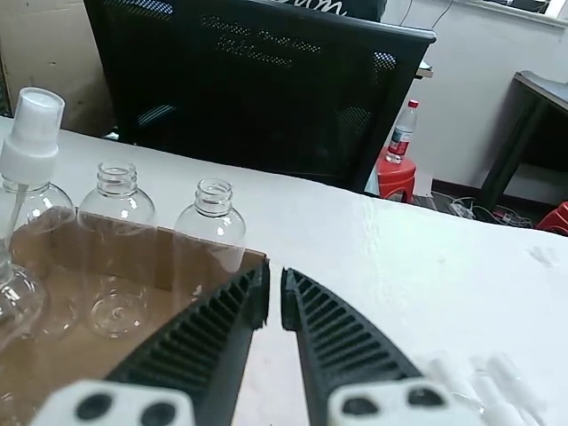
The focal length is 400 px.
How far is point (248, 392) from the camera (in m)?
0.233
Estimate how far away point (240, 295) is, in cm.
11.8
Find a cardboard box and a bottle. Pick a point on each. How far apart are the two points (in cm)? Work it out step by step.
Cardboard box: pixel (48, 48), depth ≈ 112.0 cm
Bottle: pixel (405, 126), depth ≈ 135.3 cm
Difference in the image plane ≈ 107.8 cm
Depth difference = 135.3 - 112.0 = 23.3 cm
Total distance = sqrt(difference in the image plane^2 + depth difference^2) = sqrt(107.8^2 + 23.3^2) = 110.3 cm
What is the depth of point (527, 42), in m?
1.814
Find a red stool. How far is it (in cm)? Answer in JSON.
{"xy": [395, 177], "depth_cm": 139.9}
